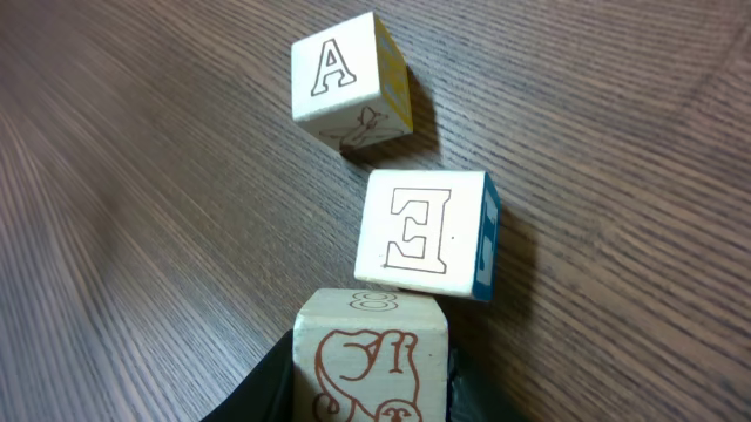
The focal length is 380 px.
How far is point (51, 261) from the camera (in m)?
0.216
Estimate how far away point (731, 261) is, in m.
0.090
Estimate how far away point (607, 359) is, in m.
0.096
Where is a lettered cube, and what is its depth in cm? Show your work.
Location: (371, 334)
Edges: (293, 355), (447, 355)
Apparent size = 447 - 293 = 154 px
True size ≈ 3.1 cm
Distance = focal length * true size / apparent size = 380 * 3.1 / 154 = 7.6 cm
